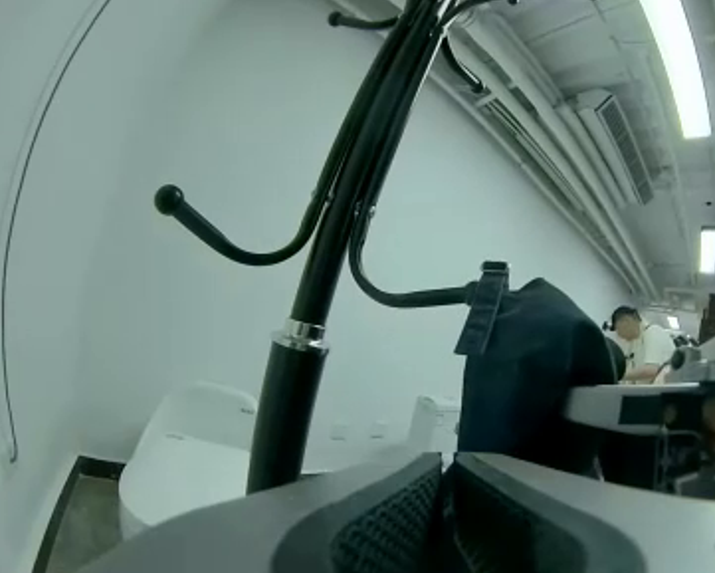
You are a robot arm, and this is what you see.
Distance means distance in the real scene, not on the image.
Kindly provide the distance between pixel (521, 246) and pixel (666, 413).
approximately 2.37 metres
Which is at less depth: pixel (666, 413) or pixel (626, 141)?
pixel (666, 413)
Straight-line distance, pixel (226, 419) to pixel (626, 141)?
approximately 2.85 metres
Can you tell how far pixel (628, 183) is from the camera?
approximately 1.75 metres
